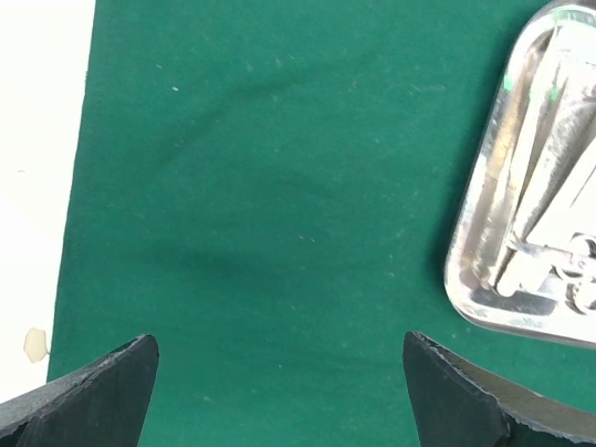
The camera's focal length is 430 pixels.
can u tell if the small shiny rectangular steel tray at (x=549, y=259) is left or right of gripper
Right.
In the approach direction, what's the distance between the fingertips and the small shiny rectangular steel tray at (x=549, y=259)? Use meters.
About 0.078m.
